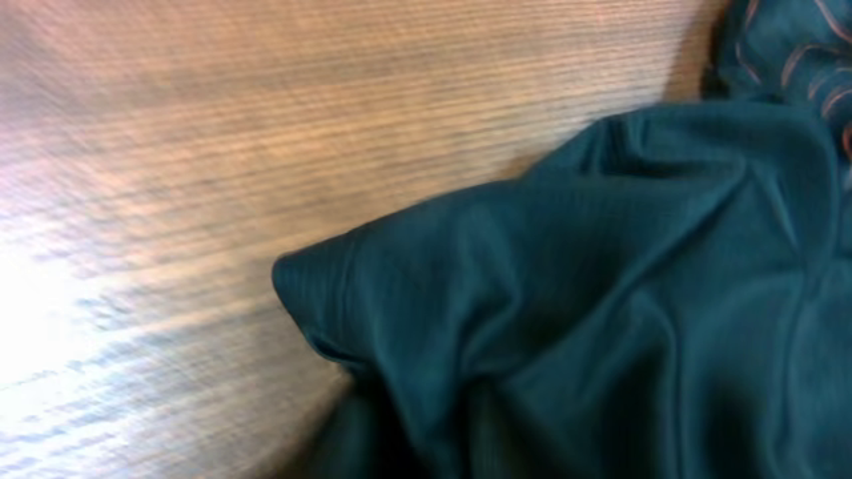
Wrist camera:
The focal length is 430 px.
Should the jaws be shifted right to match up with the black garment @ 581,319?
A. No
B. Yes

B

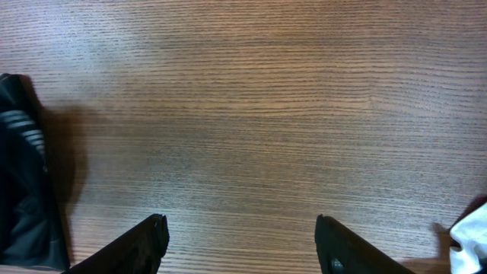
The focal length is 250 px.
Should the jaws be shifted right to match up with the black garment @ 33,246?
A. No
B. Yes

A

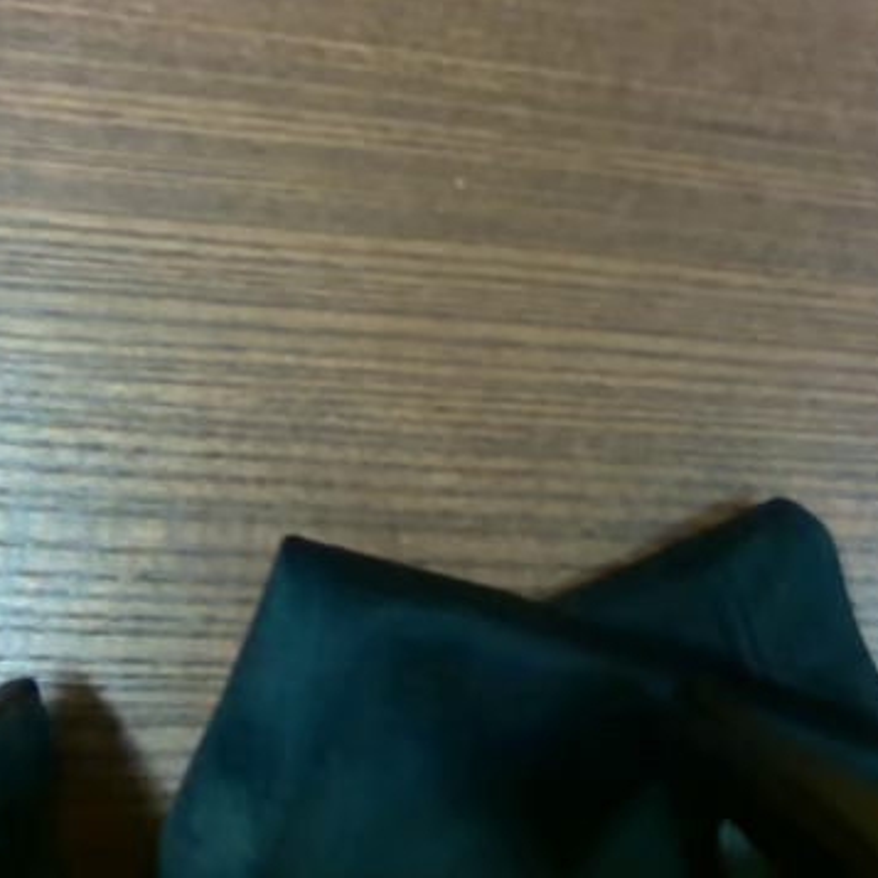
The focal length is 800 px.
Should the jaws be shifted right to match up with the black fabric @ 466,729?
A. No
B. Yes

B

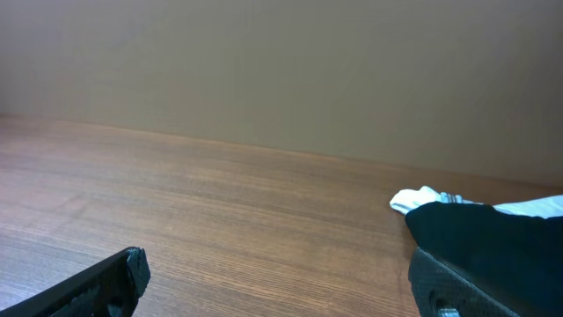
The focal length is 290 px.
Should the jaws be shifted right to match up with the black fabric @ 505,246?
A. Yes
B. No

A

